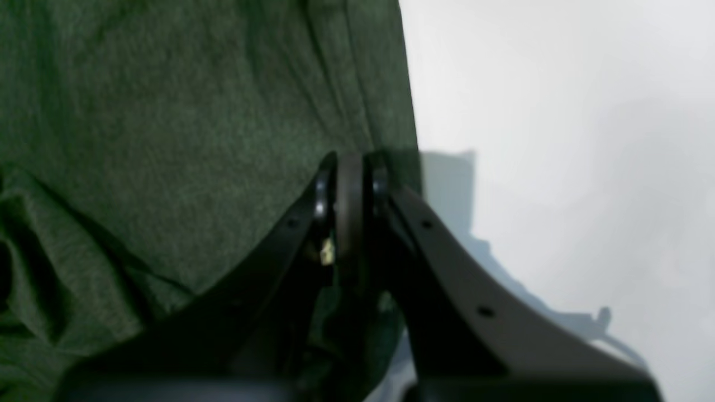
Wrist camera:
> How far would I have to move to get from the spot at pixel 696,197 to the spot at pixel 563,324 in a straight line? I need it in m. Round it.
0.08 m
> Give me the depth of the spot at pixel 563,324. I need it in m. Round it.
0.15 m
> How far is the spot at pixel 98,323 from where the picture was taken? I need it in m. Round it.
0.15 m
